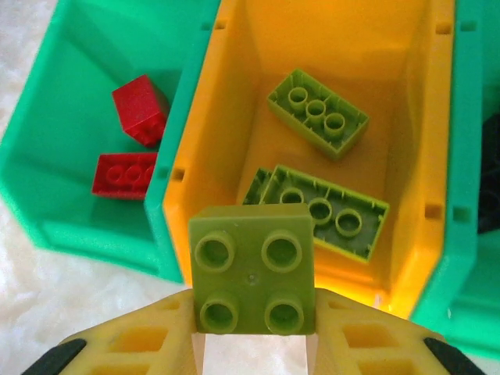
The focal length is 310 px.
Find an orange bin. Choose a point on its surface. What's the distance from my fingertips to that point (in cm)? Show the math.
Where the fingertips would meet: at (252, 306), depth ≈ 9.3 cm
Orange bin: at (380, 52), depth ≈ 19.2 cm
Ahead = object depth − fingertip depth = 19.2 − 9.3 = 9.9 cm
Right of the fingertips ≈ 8.2 cm
Down from the fingertips ≈ -12.3 cm
Distance = √(ahead² + right² + down²) = √(9.9² + 8.2² + (-12.3)²) = 17.8 cm
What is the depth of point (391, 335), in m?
0.068
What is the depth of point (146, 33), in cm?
22.5
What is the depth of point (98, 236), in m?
0.194
